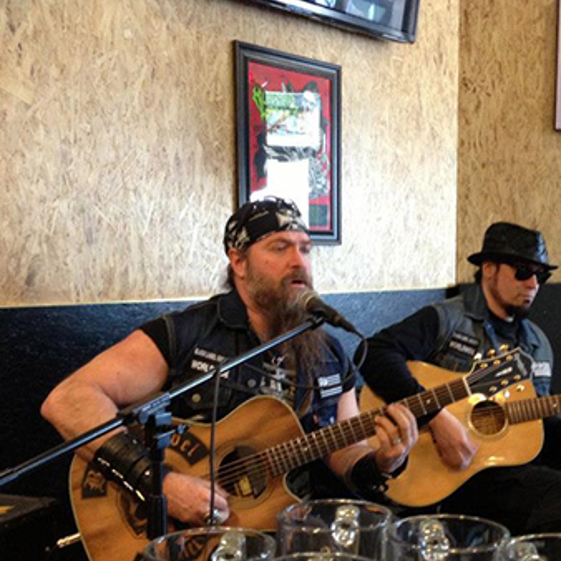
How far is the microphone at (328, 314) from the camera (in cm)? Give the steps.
Edge pixels: (305, 293), (360, 337)
Actual span parallel to the image plane ≈ 14.6 cm
Apparent span = √((360 − 305)² + (337 − 293)²) = 70 px
Focal length ≈ 860 px
Depth = focal length × actual span ÷ apparent span = 860 × 14.6 ÷ 70 = 179.4 cm
